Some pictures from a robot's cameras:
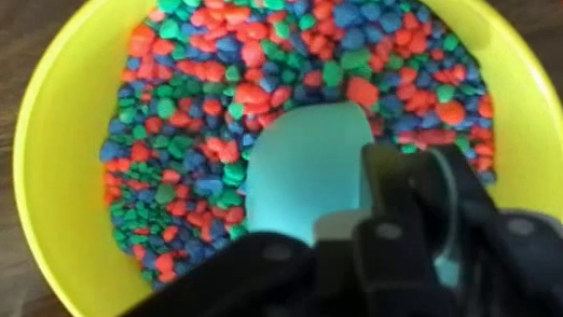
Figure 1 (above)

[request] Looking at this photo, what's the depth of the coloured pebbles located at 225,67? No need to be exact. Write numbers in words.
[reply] Twenty-six centimetres
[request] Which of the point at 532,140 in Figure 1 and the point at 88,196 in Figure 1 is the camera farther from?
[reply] The point at 88,196 in Figure 1
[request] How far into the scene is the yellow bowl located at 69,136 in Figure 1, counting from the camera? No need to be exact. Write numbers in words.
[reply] Twenty-seven centimetres
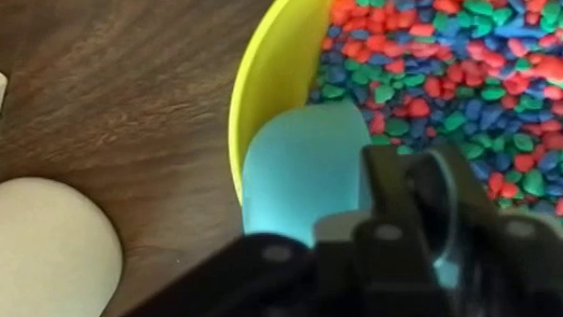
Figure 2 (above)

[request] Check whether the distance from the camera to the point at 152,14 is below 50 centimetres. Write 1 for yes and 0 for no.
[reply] 1
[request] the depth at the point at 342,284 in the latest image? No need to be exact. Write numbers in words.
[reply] Twelve centimetres
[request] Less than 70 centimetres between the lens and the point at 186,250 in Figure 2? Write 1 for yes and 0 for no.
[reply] 1
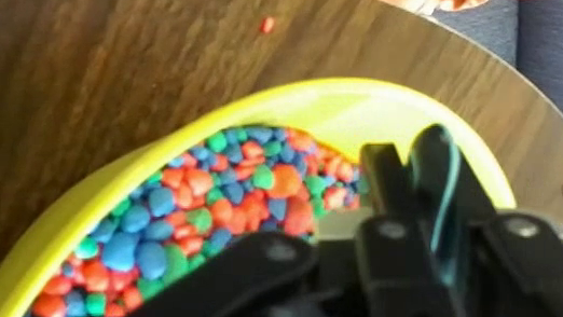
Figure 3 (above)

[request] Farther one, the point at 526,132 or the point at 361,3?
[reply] The point at 526,132
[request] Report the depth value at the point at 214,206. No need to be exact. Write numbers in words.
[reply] Nineteen centimetres
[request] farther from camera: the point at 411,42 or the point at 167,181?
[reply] The point at 411,42
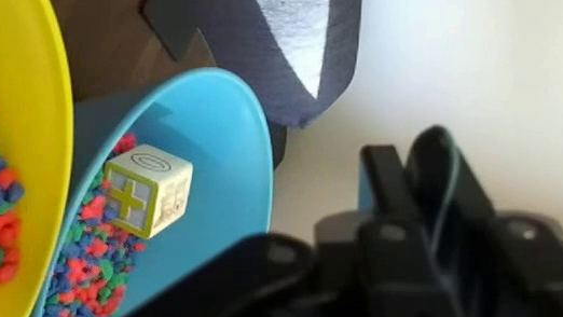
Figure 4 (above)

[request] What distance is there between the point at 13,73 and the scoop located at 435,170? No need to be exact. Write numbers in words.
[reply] Fourteen centimetres
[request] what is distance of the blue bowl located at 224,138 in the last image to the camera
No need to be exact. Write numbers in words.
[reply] Thirty-five centimetres
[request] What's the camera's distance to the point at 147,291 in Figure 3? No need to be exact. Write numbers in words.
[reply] Eighteen centimetres
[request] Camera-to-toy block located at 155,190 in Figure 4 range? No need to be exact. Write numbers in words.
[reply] Thirty-six centimetres
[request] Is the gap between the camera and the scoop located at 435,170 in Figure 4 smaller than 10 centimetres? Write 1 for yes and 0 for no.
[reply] 0
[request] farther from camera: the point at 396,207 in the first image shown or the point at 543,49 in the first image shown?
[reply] The point at 543,49 in the first image shown
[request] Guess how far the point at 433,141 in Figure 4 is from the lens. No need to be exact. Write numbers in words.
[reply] Seventeen centimetres
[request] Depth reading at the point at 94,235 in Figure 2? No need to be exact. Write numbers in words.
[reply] Thirty-seven centimetres
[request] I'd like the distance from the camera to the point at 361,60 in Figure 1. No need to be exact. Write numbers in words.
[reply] Twenty-five centimetres
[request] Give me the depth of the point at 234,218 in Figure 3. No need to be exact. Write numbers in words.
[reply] Twenty centimetres
